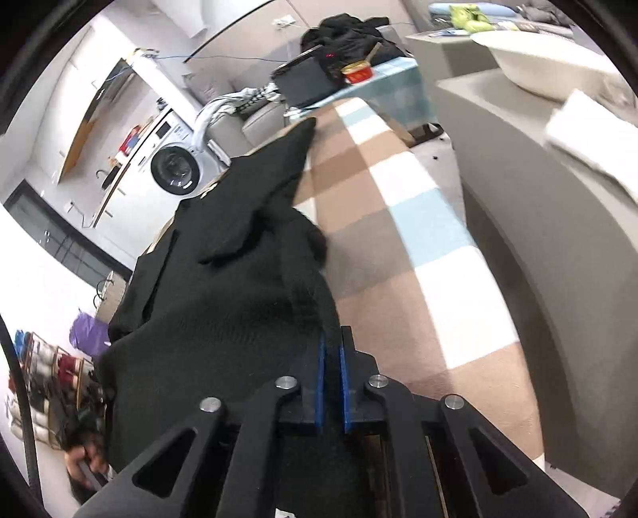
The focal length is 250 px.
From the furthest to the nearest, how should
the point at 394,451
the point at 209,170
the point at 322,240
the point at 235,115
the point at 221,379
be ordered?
the point at 209,170, the point at 235,115, the point at 322,240, the point at 221,379, the point at 394,451

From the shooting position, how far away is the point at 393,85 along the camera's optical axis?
0.80 meters

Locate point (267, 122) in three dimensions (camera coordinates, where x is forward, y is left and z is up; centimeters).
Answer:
(158.5, 47.3, 117.9)

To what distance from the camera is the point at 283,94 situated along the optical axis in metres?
0.94

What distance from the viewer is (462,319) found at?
0.13m

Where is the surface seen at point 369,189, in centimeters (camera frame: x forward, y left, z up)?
(23.0, -4.0, 8.5)

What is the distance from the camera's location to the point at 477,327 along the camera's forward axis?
12.0 cm

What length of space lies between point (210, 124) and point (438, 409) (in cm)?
209.6

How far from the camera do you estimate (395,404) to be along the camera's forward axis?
0.07 meters

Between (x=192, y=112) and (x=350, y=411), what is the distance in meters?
2.49

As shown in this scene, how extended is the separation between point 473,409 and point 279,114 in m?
2.00

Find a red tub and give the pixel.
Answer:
(358,73)

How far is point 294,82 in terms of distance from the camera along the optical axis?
2.910 ft

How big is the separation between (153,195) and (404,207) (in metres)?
3.01

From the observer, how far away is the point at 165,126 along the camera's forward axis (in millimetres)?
1560

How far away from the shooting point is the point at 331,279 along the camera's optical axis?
19.7cm

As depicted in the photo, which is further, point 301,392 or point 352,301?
point 352,301

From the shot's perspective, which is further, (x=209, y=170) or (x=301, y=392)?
(x=209, y=170)
